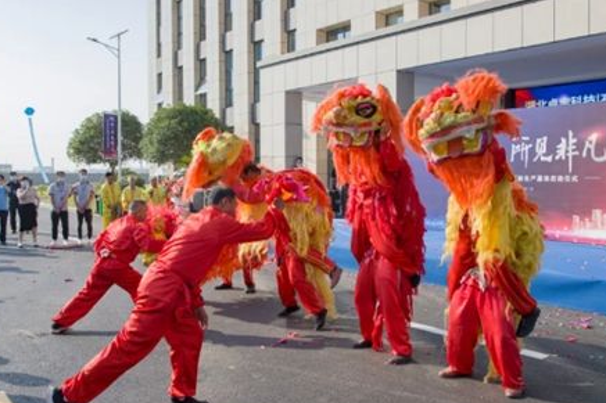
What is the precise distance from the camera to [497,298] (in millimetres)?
4218

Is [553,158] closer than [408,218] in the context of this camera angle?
No

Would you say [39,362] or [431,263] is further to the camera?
[431,263]

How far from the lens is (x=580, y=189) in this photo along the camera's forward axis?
10.2m

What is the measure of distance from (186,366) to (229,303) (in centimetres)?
343

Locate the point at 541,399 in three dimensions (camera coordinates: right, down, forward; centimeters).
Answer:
(155, 129, 412)

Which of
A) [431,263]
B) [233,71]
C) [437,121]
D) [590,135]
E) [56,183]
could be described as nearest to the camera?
[437,121]

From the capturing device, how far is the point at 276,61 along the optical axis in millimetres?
16009

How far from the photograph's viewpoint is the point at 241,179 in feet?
21.9

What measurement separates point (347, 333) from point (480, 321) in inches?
67.5

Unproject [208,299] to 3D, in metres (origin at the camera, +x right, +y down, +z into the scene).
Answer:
(-1.11, 1.16, 7.53)

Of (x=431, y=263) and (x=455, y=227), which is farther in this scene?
(x=431, y=263)

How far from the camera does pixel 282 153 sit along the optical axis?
52.5 ft

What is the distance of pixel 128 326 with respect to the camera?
3.68m

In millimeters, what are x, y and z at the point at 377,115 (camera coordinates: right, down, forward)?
(590, -677, 5031)

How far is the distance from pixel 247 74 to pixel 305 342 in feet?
80.0

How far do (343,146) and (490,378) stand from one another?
2090 mm

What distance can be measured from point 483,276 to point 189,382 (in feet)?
6.72

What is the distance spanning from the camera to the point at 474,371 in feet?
15.4

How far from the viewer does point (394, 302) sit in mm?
4876

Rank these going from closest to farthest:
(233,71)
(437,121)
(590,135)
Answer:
(437,121) < (590,135) < (233,71)

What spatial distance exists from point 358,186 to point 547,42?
21.9 ft

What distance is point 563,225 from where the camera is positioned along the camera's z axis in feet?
34.4
